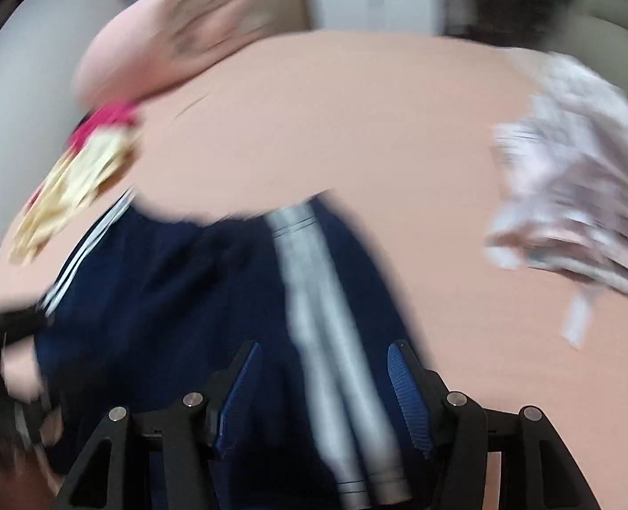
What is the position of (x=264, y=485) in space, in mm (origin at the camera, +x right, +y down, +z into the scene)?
(-30, 128, 109)

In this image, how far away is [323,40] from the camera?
68.9 centimetres

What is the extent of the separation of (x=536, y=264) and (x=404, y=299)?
125 millimetres

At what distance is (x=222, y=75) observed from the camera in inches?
23.35

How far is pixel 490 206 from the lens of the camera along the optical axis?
0.690 feet

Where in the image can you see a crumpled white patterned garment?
(593, 214)

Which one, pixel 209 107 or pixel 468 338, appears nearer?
pixel 468 338

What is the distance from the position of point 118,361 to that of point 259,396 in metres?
0.119

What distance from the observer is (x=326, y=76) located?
1.447 ft

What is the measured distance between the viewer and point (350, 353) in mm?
153

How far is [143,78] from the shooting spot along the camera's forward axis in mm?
529

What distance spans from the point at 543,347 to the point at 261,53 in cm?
96.6

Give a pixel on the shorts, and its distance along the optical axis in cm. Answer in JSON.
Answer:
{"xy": [195, 303], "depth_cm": 18.6}

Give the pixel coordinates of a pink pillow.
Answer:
[186,42]

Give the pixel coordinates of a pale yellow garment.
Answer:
(75, 188)

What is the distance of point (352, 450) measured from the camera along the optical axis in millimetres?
120

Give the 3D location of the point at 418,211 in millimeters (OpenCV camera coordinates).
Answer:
(89, -38, 218)

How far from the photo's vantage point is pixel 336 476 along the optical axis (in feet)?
0.365

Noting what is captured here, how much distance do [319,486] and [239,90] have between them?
0.606 metres

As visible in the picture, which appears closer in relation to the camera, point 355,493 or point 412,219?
point 355,493

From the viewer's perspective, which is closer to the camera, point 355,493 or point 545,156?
point 355,493
